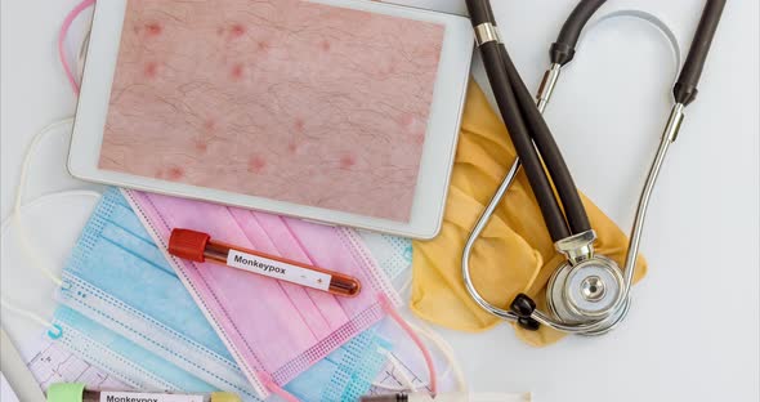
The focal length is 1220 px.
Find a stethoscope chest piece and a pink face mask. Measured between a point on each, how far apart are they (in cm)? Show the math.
Stethoscope chest piece: pixel (586, 286), depth ≈ 62.6 cm
Pink face mask: pixel (264, 302), depth ≈ 66.8 cm
Difference across the image ≈ 17.0 cm
Depth difference = 66.8 − 62.6 = 4.2 cm
Distance = √(difference across the image² + depth difference²) = √(17.0² + 4.2²) = 17.5 cm
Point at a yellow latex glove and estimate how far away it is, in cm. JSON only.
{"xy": [501, 241], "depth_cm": 66.0}
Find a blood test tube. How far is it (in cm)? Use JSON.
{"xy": [259, 262], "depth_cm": 66.1}
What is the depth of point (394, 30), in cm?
65.9
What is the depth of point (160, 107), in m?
0.67
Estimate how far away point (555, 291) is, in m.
0.64
